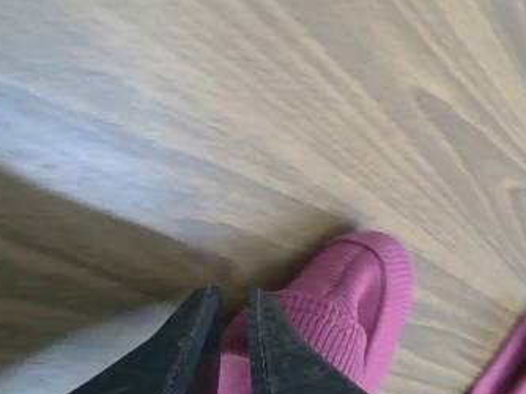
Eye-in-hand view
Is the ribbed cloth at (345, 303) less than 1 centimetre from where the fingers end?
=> nope
